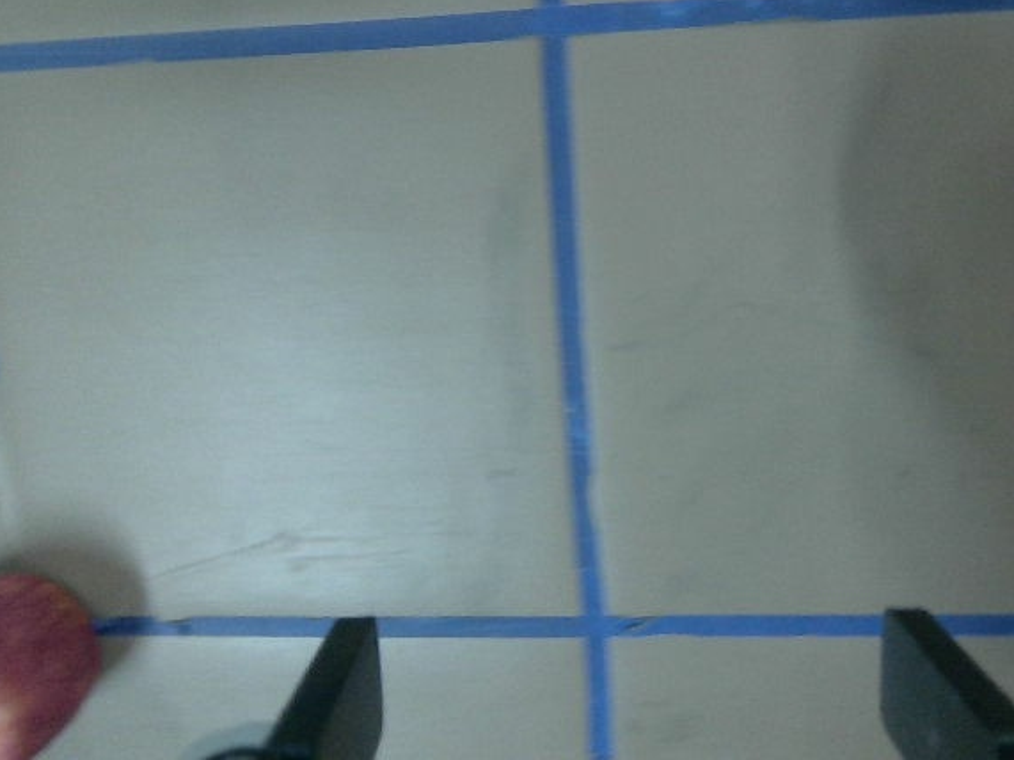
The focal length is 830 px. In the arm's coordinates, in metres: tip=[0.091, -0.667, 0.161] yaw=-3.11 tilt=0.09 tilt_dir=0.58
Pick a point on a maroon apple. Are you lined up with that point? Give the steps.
Maroon apple: at (47, 645)
Going straight down, the gripper lands at: (629, 417)
Error right in the image ≈ -0.238 m
Error up in the image ≈ -0.091 m
Image right, in the arm's axes = (cos(yaw), sin(yaw)) = (cos(-3.11), sin(-3.11)) = (-1.000, -0.032)
Image up, in the arm's axes = (-sin(yaw), cos(yaw)) = (0.032, -1.000)
Move = error right × image right + error up × image up = -0.238 × (-1.000, -0.032) + (-0.091) × (0.032, -1.000) = (0.235, 0.099) m
Goal = tip + move = (0.091, -0.667) + (0.235, 0.099) = (0.326, -0.568) m
Distance to move = √(0.235² + 0.099²) = 0.255 m
Lined up (within 0.02 m)? 0.255 ≥ 0.02, so no
